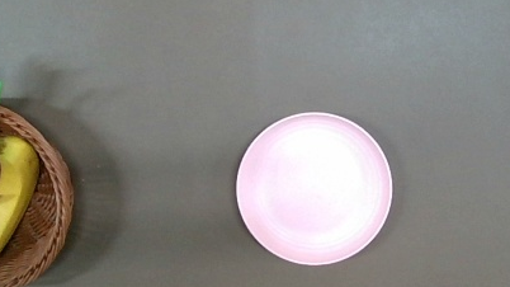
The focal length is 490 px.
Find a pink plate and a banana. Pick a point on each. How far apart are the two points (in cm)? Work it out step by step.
Pink plate: pixel (315, 184), depth ≈ 63.1 cm
Banana: pixel (17, 184), depth ≈ 59.3 cm
Offset in the image plane ≈ 36.3 cm
Depth offset = 63.1 − 59.3 = 3.8 cm
Total distance = √(offset in the image plane² + depth offset²) = √(36.3² + 3.8²) = 36.5 cm
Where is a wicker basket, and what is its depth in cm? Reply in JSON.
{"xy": [36, 243], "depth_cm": 64.2}
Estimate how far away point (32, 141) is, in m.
0.575
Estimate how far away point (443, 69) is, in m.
0.620
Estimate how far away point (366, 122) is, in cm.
63.0
